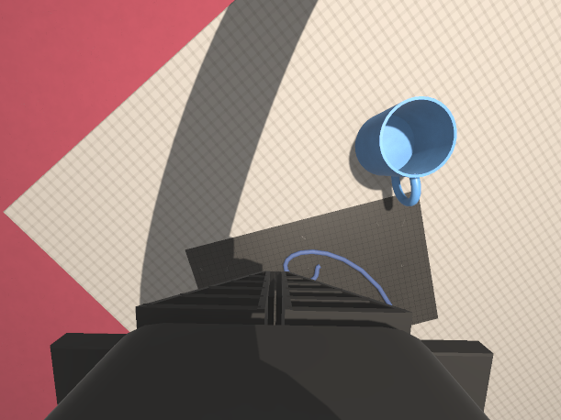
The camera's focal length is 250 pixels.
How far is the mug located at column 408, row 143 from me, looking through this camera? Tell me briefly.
32.7 cm.
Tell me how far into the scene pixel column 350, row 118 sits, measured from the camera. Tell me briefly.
Close to 32.4 cm.
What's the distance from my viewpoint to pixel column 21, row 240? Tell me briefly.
Estimated at 126.6 cm.
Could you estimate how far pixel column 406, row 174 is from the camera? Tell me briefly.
Roughly 26.1 cm.
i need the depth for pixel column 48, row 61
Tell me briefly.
Approximately 114.2 cm.
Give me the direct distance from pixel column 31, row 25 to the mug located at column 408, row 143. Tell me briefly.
Somewhere around 166.4 cm.
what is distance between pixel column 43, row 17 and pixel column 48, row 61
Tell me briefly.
Approximately 18.0 cm.
